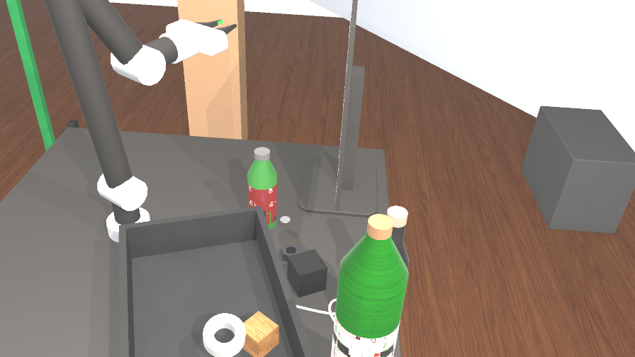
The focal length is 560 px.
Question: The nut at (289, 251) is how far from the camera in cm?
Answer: About 106.5 cm

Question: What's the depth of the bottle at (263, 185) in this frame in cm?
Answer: About 105.7 cm

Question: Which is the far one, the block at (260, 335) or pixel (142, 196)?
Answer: Pixel (142, 196)

